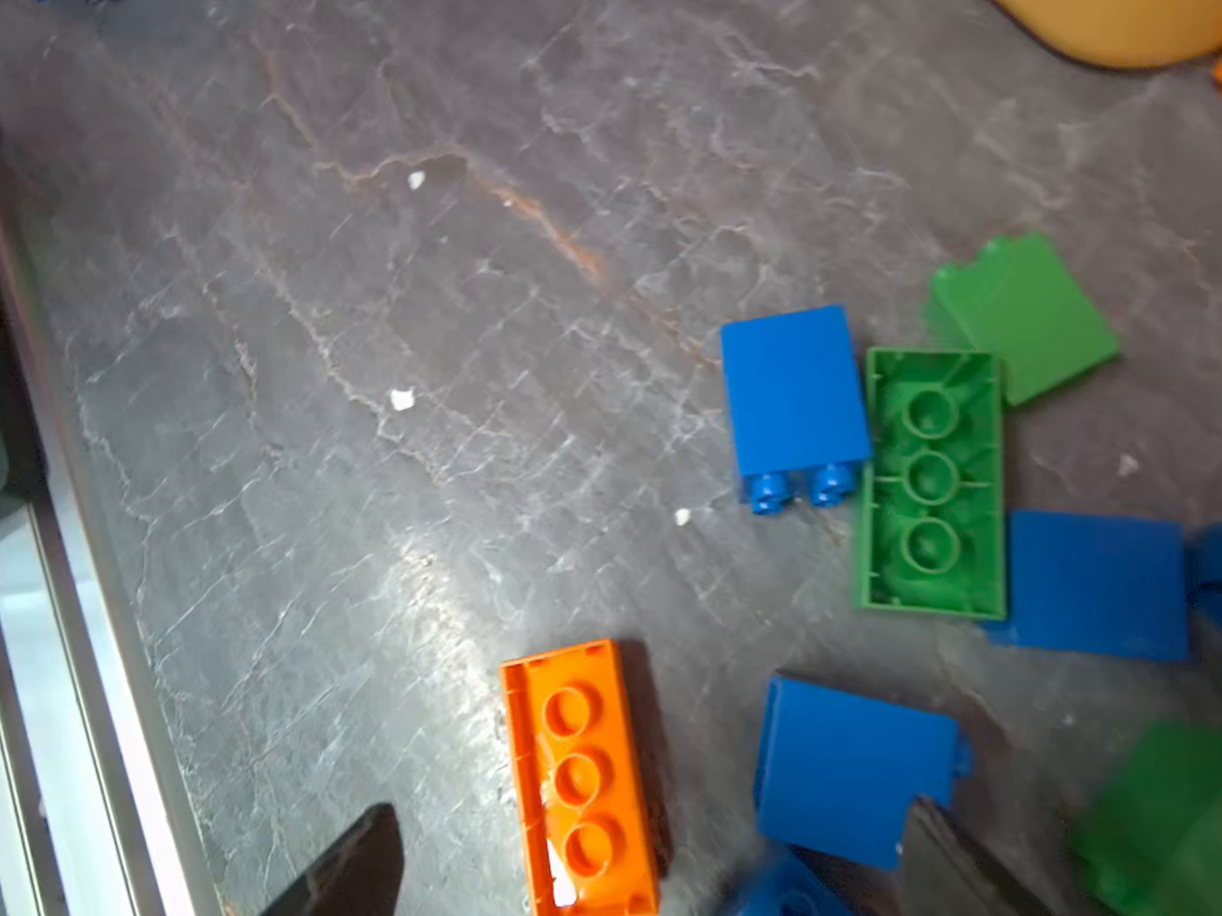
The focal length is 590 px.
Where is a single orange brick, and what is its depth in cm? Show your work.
Position in the image: (583, 784)
Opposite edges: (517, 797), (639, 777)
Span in pixels = √((639 − 517)² + (797 − 777)²) = 124 px
Actual span ≈ 3.4 cm
Distance = focal length × actual span ÷ span in pixels = 590 × 3.4 ÷ 124 = 16.2 cm
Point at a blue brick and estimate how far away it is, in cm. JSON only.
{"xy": [853, 766], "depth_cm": 12.8}
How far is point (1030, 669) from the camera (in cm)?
15.5
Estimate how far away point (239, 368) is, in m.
0.212
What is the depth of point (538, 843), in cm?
15.4
